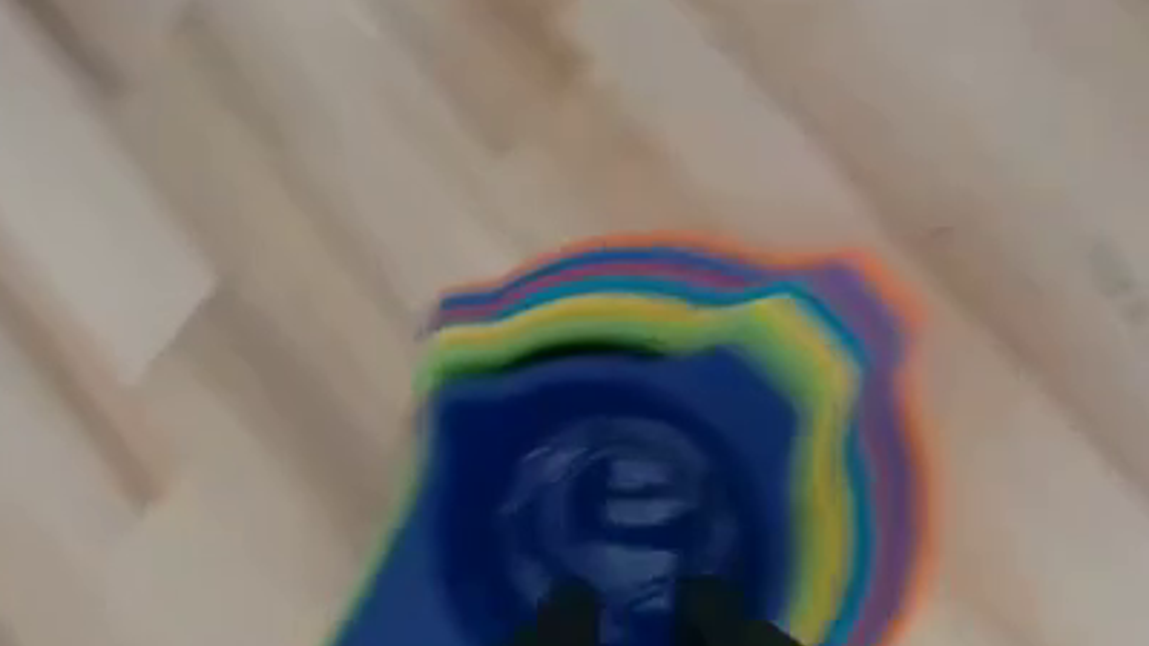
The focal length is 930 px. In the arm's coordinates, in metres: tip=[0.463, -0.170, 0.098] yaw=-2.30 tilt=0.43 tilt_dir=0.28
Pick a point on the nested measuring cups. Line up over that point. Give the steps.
Nested measuring cups: pixel (633, 509)
Going straight down, the gripper lands at: (690, 563)
Offset right in the image ≈ -0.008 m
Offset up in the image ≈ 0.008 m
Image right, in the arm's axes = (cos(yaw), sin(yaw)) = (cos(-2.30), sin(-2.30)) = (-0.666, -0.746)
Image up, in the arm's axes = (-sin(yaw), cos(yaw)) = (0.746, -0.666)
Move = offset right * image right + offset up * image up = -0.008 * (-0.666, -0.746) + 0.008 * (0.746, -0.666) = (0.011, 0.001) m
Goal = tip + move = (0.463, -0.170) + (0.011, 0.001) = (0.474, -0.169) m
Distance to move = sqrt(0.011^2 + 0.001^2) = 0.011 m
Already lined up (within 0.02 m)? 0.011 < 0.02, so yes
